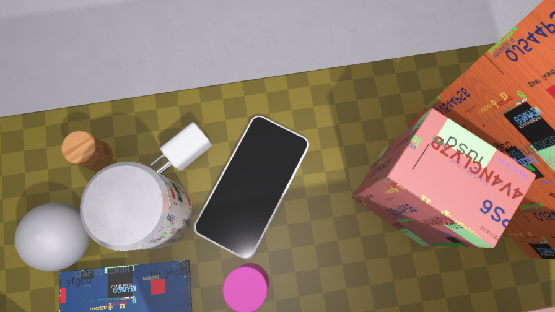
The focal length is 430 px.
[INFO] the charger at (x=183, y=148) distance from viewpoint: 44.4cm
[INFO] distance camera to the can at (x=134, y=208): 35.5cm
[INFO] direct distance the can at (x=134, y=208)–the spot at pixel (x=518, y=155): 31.5cm
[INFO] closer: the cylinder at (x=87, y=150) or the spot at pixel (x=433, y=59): The cylinder at (x=87, y=150)
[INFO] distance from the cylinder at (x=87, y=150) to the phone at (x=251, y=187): 16.9cm
